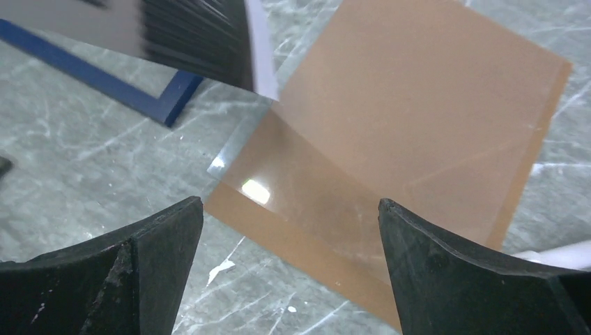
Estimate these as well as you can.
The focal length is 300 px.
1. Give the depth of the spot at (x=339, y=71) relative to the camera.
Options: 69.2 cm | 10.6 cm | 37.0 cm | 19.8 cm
37.0 cm
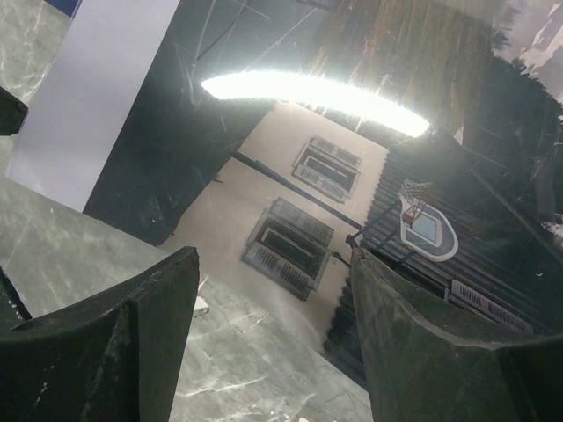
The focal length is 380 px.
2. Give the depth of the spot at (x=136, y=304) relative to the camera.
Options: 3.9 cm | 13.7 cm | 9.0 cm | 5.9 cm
9.0 cm
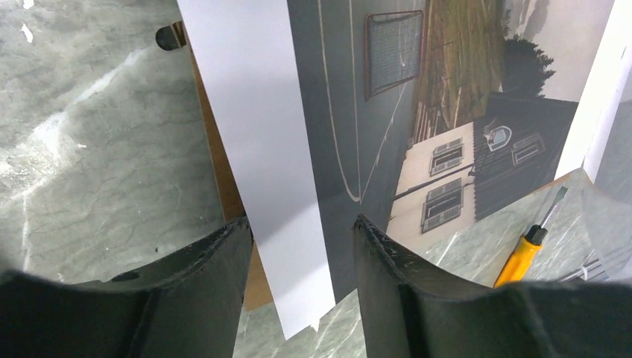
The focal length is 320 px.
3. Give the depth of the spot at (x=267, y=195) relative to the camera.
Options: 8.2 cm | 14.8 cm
14.8 cm
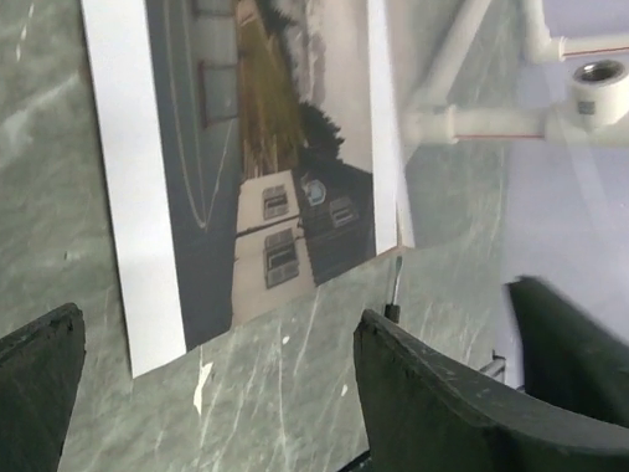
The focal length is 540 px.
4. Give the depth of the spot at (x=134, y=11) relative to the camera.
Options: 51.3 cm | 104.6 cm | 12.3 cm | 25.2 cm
25.2 cm
